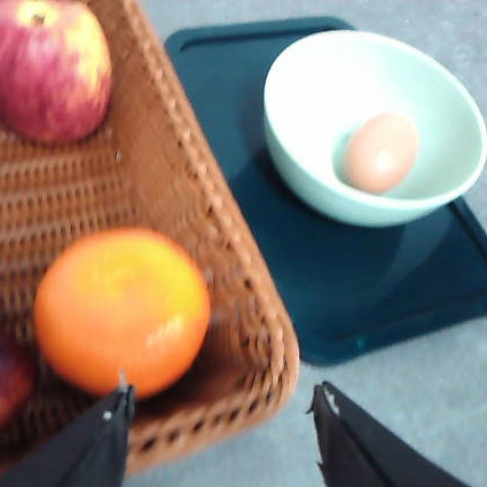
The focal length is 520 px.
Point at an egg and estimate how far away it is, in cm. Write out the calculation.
Position in the image: (381, 154)
Edge pixels: (351, 137), (410, 167)
Apparent size = √((410 - 351)² + (167 - 137)²) = 66 px
Real size ≈ 4.3 cm
Depth = focal length · real size / apparent size = 520 · 4.3 / 66 = 33.9 cm
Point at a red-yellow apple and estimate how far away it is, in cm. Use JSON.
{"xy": [42, 54], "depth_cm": 25.9}
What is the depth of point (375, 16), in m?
0.455
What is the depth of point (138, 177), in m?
0.304
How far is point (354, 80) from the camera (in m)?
0.361
